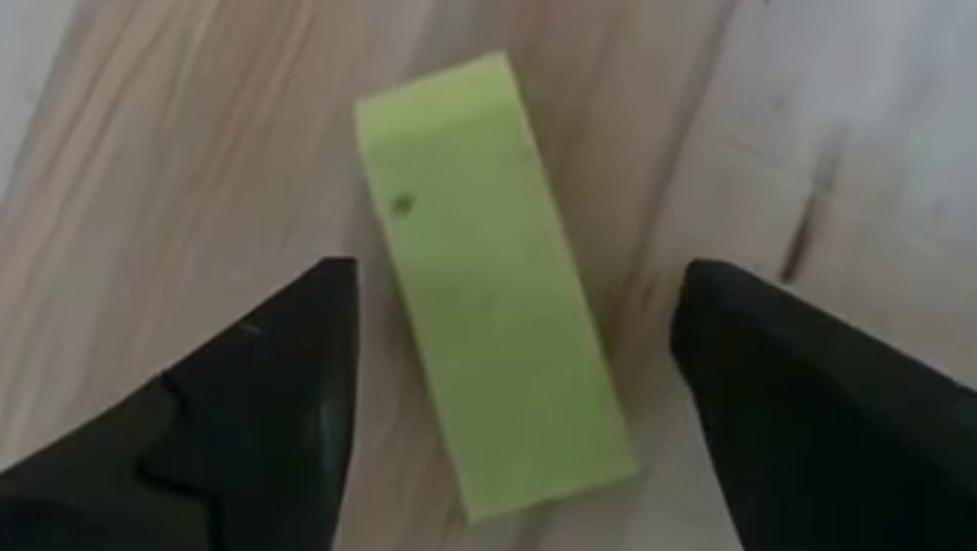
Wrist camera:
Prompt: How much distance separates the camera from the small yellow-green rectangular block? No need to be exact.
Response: 100 mm

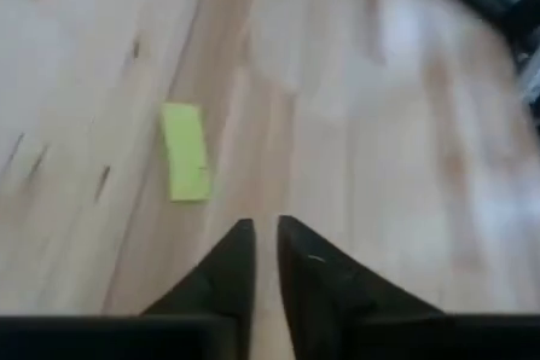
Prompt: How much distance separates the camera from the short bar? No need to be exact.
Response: 190 mm

